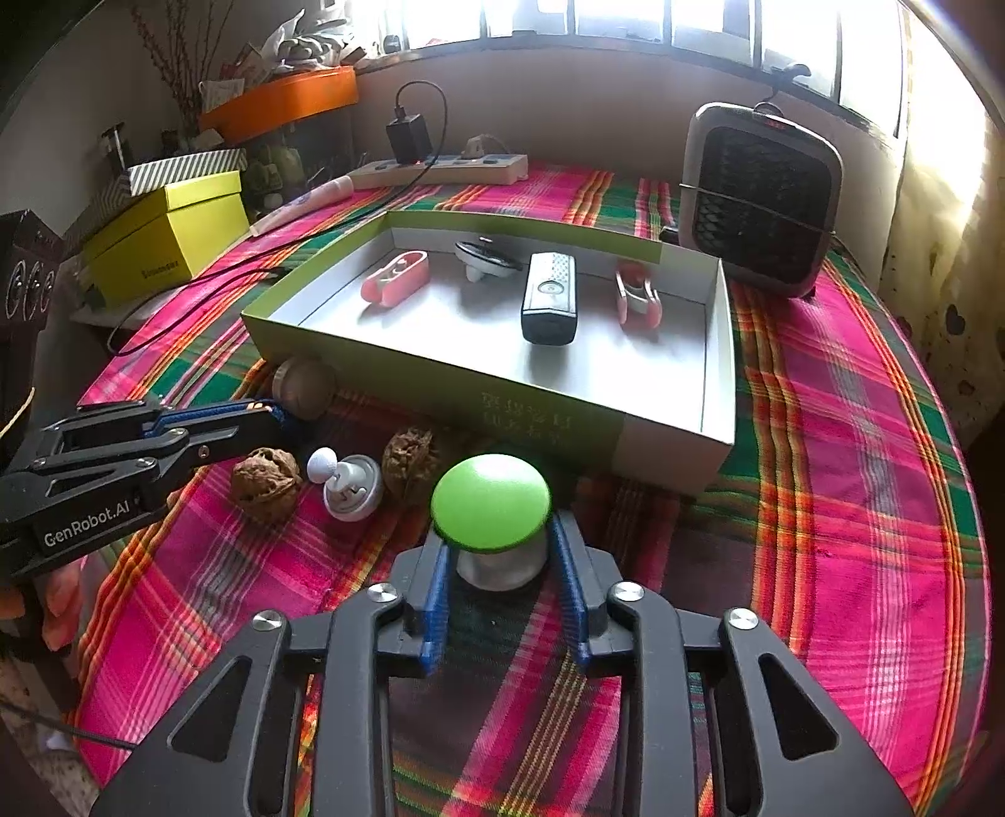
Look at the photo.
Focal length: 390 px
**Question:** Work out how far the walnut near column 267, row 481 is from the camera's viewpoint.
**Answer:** The walnut near column 267, row 481 sits about 12.3 centimetres away.

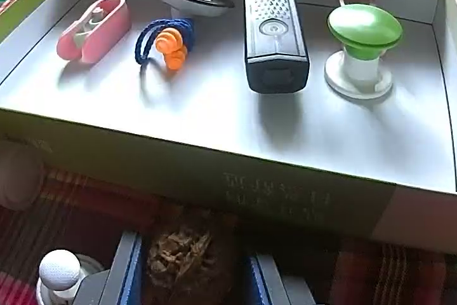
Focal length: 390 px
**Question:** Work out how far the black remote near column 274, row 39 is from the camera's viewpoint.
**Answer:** The black remote near column 274, row 39 sits about 16.2 centimetres away.

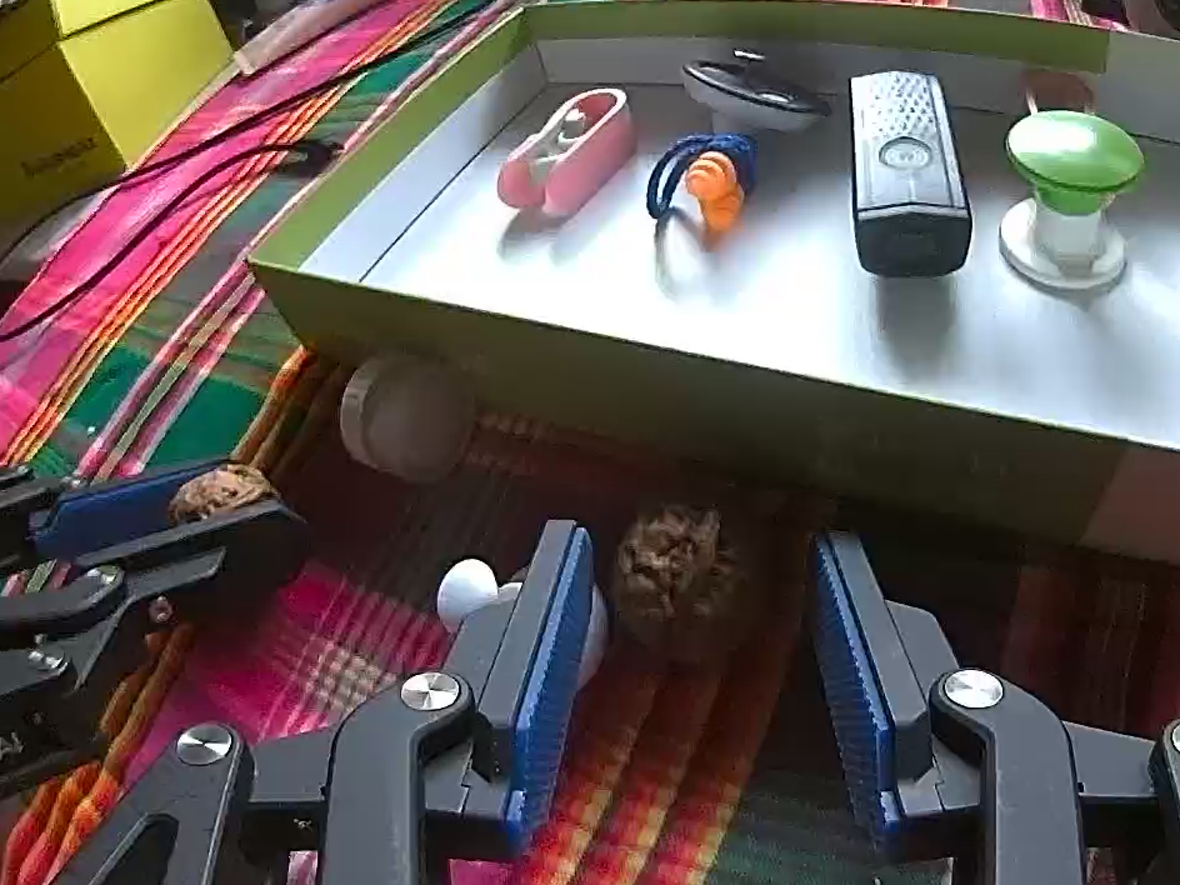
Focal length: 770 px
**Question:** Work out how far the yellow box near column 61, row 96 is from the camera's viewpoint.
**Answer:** The yellow box near column 61, row 96 sits about 32.3 centimetres away.

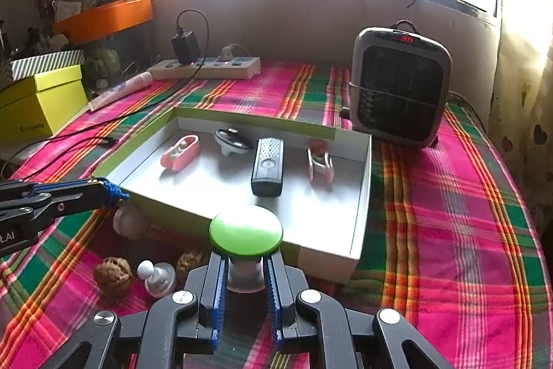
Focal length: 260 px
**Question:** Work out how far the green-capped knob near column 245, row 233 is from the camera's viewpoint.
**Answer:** The green-capped knob near column 245, row 233 sits about 11.1 centimetres away.

